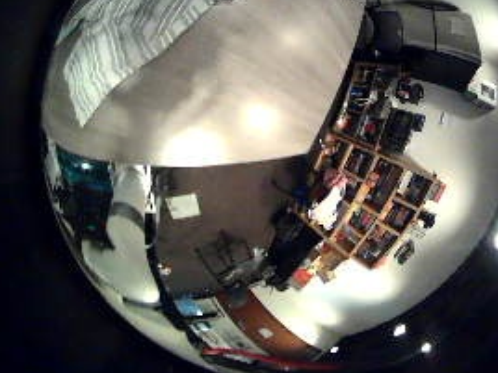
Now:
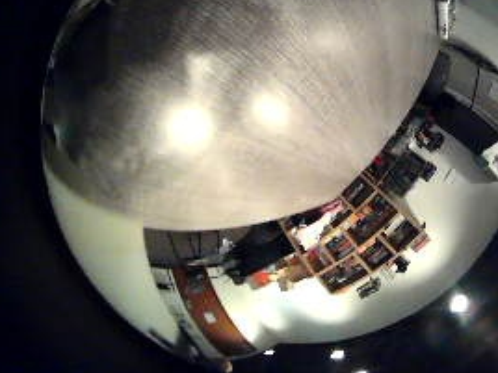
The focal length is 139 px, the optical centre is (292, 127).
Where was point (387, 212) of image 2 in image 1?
[394, 172]
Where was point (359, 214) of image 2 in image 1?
[369, 182]
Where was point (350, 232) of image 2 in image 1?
[367, 203]
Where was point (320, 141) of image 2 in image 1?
[252, 92]
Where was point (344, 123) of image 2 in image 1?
[264, 79]
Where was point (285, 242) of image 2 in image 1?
[310, 232]
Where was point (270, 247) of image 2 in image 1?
[299, 243]
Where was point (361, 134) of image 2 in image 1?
[287, 86]
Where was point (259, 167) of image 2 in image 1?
[221, 108]
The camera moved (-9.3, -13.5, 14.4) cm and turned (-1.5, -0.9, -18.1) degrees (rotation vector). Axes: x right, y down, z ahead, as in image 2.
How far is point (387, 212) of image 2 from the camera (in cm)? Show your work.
Same point in image 1: (394, 172)
Lens distortion: too large to triangulate
Depth by eye: about 138.9 cm
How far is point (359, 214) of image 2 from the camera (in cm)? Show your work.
Same point in image 1: (369, 182)
Lens distortion: too large to triangulate
Depth by eye: about 144.7 cm
